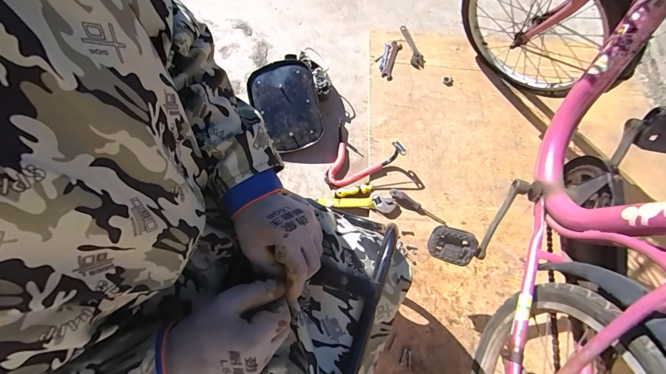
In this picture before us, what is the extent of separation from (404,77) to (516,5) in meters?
0.37

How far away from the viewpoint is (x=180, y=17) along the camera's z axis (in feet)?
1.16

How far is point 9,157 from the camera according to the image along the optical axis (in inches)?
5.83

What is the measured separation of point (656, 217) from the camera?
0.36 m

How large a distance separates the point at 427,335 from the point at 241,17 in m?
1.24

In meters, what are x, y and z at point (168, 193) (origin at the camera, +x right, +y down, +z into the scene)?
(-0.144, 0.006, 0.256)

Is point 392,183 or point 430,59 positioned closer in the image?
point 392,183

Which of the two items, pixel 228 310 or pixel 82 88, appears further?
pixel 228 310

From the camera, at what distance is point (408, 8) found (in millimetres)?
1161

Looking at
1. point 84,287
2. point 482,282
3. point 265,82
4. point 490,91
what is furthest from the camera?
point 490,91

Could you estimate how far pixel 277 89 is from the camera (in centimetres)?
89.9

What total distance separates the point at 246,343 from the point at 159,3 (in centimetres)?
34.5

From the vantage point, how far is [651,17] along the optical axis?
0.47 meters

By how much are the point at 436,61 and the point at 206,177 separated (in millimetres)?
989

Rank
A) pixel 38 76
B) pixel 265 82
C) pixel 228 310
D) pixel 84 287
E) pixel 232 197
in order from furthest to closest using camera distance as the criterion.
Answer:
pixel 265 82 → pixel 232 197 → pixel 228 310 → pixel 84 287 → pixel 38 76

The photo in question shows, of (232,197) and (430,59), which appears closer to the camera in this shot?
(232,197)

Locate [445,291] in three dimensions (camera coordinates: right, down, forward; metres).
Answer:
(0.305, 0.285, 0.794)

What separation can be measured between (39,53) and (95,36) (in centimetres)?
4.3

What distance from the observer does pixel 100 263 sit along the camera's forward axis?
0.706 feet

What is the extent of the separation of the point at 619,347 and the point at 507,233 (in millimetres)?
520

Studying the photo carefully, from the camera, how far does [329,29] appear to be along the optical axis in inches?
43.39

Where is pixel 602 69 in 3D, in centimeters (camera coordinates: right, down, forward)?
(49.9, -21.7, 54.1)

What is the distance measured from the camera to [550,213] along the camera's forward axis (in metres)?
0.56
